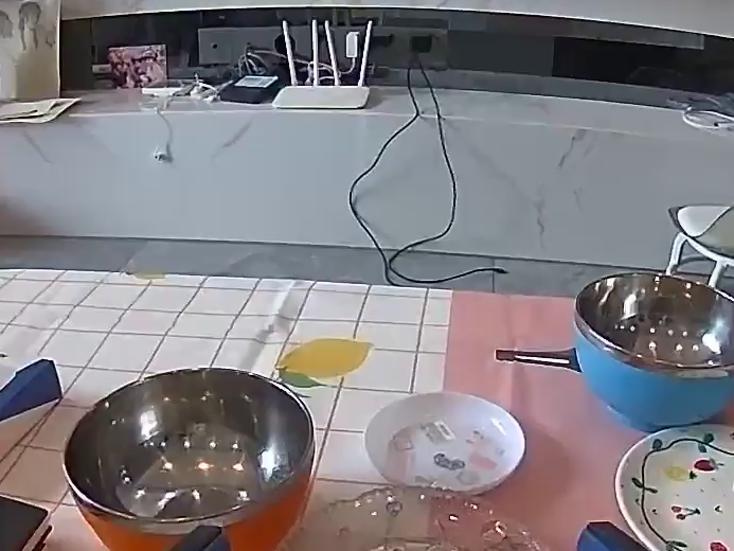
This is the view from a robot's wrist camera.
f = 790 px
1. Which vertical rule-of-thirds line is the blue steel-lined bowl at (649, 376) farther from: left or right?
left
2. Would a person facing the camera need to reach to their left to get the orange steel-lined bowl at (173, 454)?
no
